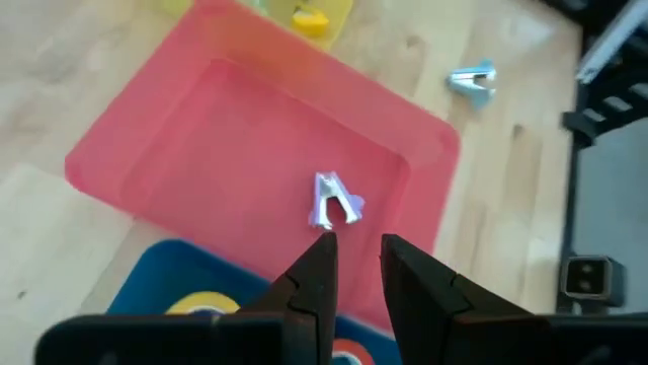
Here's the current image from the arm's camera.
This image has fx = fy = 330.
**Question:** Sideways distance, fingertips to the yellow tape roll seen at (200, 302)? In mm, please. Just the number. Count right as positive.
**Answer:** -100

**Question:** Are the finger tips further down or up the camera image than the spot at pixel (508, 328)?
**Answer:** up

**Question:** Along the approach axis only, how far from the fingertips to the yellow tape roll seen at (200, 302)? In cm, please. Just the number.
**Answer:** 9.4

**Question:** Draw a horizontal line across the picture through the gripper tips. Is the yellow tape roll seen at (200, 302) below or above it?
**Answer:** below

